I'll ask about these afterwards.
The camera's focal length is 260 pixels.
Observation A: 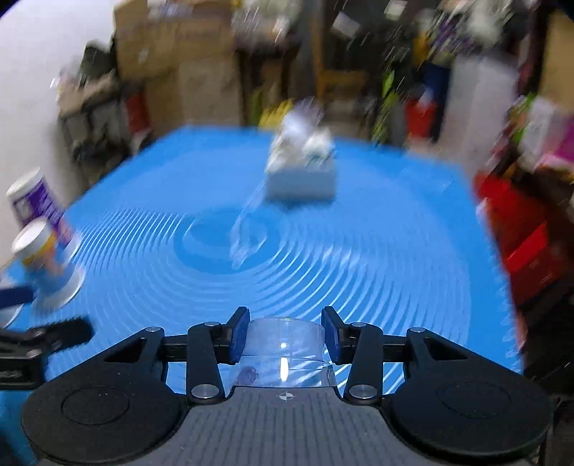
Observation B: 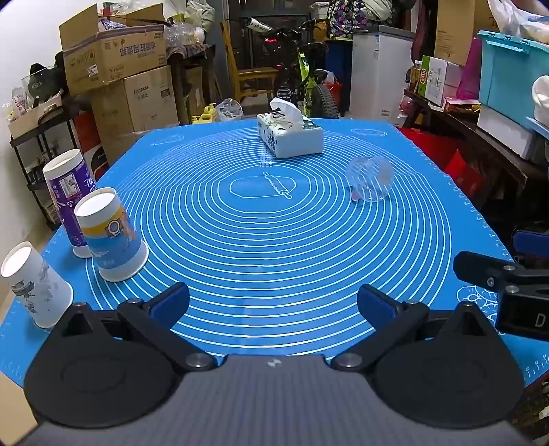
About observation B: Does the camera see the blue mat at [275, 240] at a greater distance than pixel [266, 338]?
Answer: Yes
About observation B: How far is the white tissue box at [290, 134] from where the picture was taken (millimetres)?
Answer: 420 mm
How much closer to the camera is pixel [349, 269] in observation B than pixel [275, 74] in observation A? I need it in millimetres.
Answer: 1197 mm
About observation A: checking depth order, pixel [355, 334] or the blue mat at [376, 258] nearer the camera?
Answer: Pixel [355, 334]
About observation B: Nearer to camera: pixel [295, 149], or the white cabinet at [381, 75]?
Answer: Pixel [295, 149]
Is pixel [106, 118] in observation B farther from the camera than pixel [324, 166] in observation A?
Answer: Yes
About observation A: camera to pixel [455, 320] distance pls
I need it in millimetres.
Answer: 218 mm
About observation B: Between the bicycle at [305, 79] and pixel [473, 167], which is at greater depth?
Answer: The bicycle at [305, 79]
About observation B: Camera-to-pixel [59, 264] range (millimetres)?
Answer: 256 mm
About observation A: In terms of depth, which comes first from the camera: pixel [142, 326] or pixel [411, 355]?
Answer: Pixel [411, 355]
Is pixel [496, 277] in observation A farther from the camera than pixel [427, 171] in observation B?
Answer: No
